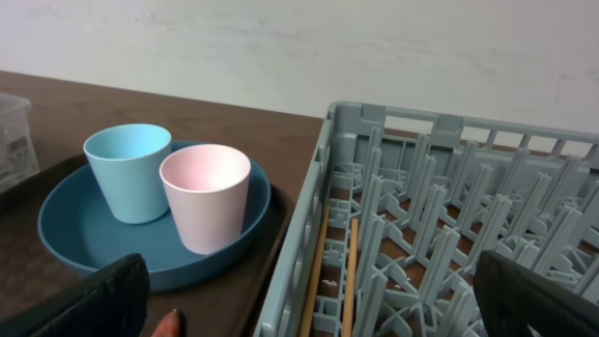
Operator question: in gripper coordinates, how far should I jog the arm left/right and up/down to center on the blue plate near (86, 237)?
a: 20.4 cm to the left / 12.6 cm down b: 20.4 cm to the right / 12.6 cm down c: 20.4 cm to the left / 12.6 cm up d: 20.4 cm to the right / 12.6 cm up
a
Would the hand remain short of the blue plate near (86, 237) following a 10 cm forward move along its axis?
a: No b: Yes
b
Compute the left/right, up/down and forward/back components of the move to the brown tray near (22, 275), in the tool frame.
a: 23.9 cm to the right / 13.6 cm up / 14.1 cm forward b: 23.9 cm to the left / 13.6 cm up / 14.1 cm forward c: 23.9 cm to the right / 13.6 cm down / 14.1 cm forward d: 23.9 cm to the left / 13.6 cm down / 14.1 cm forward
d
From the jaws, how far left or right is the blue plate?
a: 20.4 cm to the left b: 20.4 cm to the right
a
